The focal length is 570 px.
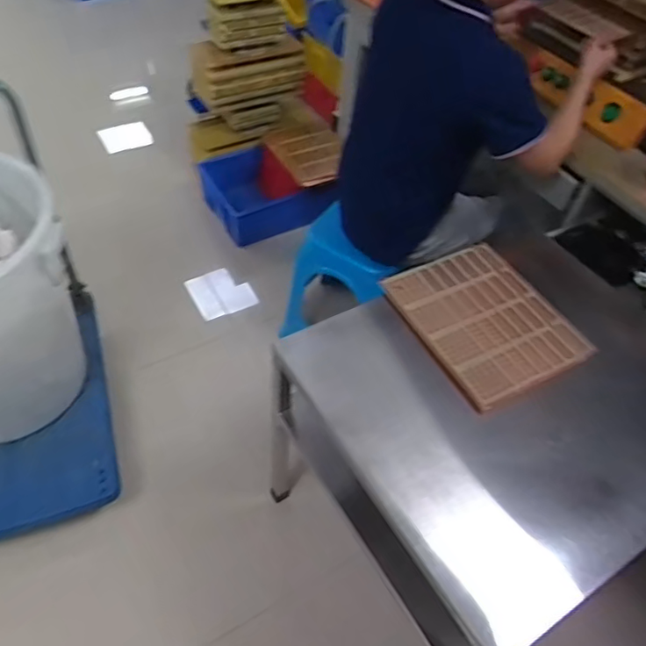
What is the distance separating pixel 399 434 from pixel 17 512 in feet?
3.157

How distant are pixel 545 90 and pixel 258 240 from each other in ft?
3.600

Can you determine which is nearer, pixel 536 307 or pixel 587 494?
pixel 587 494

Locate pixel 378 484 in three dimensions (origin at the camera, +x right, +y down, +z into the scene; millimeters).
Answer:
(85, 246, 864)

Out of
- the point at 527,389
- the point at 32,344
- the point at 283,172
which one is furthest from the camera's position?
the point at 283,172

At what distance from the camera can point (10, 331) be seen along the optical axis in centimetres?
135.1

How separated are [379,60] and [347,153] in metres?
0.266

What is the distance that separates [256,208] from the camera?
213.3 cm

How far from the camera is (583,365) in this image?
42.05 inches

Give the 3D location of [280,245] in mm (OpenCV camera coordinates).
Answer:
(-155, -283, 2060)

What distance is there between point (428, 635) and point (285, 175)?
1669mm

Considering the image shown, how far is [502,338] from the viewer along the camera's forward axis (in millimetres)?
1068

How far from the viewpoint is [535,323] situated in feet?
3.597

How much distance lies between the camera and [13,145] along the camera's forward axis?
4.457 ft

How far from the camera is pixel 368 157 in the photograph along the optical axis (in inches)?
57.76

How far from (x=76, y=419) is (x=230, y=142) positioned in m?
1.347

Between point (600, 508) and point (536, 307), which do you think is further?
point (536, 307)

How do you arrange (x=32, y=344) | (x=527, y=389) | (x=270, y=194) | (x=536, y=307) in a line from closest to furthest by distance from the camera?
(x=527, y=389) → (x=536, y=307) → (x=32, y=344) → (x=270, y=194)

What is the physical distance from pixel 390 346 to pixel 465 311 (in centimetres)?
18.7

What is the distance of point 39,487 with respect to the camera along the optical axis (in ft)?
4.427

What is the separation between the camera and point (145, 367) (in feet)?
7.662

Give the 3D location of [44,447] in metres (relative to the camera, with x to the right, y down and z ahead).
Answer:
(-0.689, 0.307, 1.399)
